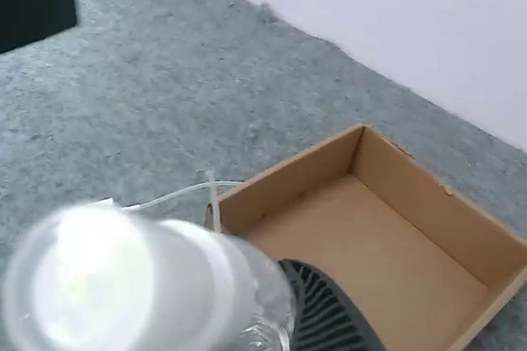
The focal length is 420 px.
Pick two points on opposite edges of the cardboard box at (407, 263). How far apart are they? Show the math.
Real size ≈ 15.6 cm
Opposite edges: (289, 158), (481, 329)
Size in pixels = √((481 - 289)² + (329 - 158)²) = 257 px
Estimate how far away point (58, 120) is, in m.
0.384
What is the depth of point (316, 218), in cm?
33.9
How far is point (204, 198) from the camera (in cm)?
34.2
